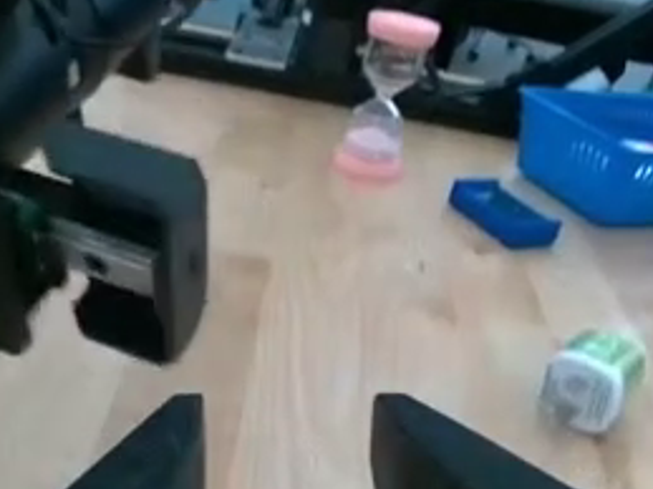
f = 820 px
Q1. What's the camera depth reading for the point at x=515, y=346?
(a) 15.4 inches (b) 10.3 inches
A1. (a) 15.4 inches

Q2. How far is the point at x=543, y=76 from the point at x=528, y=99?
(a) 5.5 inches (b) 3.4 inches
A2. (b) 3.4 inches

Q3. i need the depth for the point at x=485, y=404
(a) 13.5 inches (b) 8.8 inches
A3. (a) 13.5 inches

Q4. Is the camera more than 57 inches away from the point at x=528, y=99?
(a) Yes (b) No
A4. (b) No

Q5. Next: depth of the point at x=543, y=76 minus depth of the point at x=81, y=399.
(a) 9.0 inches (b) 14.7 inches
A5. (b) 14.7 inches

